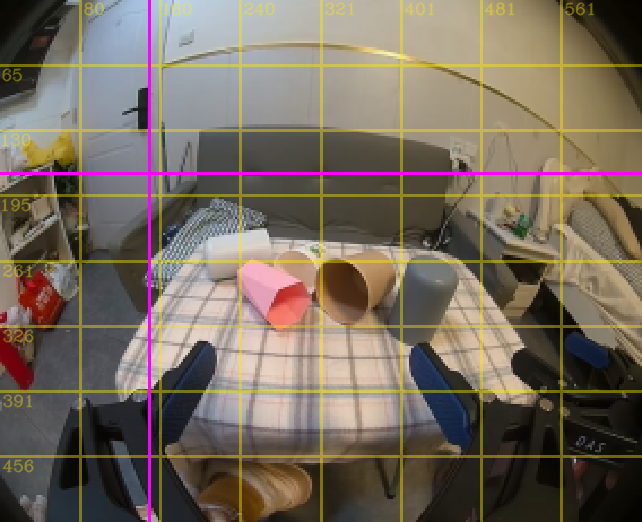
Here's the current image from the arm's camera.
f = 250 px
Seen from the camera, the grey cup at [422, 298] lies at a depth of 26.1 cm.
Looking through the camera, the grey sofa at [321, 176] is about 98.5 cm away.
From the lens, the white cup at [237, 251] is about 35.8 cm away.
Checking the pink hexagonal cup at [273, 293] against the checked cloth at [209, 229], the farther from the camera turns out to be the checked cloth.
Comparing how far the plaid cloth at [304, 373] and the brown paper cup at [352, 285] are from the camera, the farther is the brown paper cup.
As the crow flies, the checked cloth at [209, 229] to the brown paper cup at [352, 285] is 70.0 cm.
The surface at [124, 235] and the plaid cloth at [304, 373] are 79.5 cm apart.
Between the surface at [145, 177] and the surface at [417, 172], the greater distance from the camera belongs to the surface at [145, 177].
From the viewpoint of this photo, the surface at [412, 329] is 28.5 cm away.
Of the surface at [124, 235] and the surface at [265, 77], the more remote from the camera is the surface at [265, 77].
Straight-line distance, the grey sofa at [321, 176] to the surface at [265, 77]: 56.9 cm.
